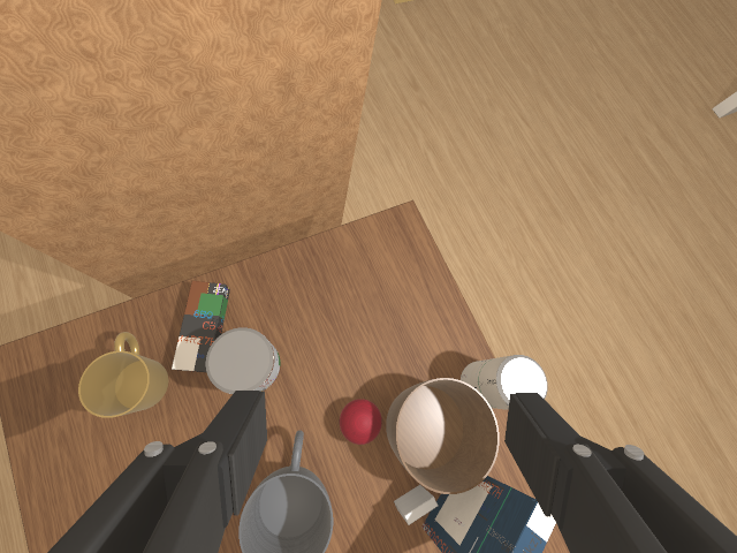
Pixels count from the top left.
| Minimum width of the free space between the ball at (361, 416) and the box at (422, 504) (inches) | 3.4 |
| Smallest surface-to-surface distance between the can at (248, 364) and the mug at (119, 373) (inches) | 2.8 |
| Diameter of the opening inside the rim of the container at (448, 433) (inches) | 4.8 |
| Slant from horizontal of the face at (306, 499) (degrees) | 0 |
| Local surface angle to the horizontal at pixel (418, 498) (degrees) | 90 |
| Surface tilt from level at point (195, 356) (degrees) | 0 |
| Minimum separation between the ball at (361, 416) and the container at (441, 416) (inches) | 0.3 |
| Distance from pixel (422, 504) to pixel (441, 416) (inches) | 4.7 |
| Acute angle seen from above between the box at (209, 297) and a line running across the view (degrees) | 86 |
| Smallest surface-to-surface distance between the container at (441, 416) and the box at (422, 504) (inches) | 0.5 |
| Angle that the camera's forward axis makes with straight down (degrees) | 19 |
